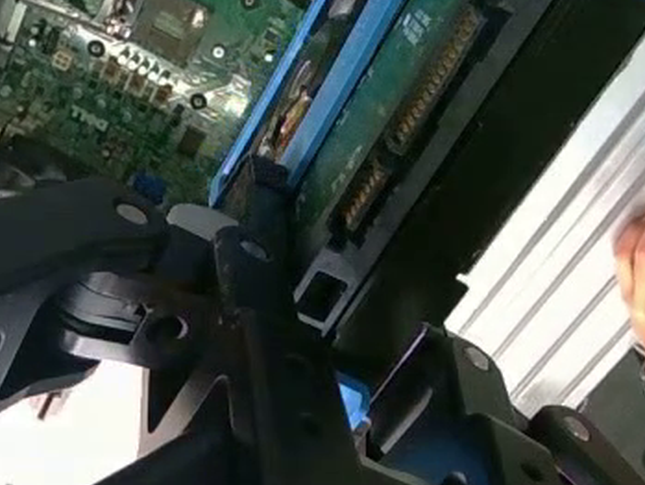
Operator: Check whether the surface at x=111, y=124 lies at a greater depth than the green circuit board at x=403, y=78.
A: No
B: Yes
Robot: B
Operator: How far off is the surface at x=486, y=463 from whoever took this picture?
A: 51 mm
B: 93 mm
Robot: B
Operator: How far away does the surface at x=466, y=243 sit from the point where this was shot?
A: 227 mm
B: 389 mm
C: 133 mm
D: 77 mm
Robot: C
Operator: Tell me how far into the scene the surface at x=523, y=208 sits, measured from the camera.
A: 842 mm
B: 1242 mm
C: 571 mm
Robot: C
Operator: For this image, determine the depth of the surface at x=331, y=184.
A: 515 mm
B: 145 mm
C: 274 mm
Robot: B
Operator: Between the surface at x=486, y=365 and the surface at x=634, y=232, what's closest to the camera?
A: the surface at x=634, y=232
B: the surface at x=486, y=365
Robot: B
